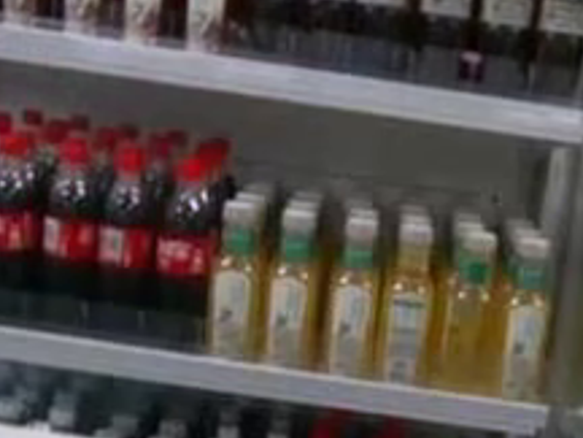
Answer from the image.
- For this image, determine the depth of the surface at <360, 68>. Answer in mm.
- 1103 mm
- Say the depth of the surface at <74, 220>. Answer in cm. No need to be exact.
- 111 cm
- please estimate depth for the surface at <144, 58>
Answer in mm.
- 1087 mm
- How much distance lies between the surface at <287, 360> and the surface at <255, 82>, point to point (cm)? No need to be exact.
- 34 cm
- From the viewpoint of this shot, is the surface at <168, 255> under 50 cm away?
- no
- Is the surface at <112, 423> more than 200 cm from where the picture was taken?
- no
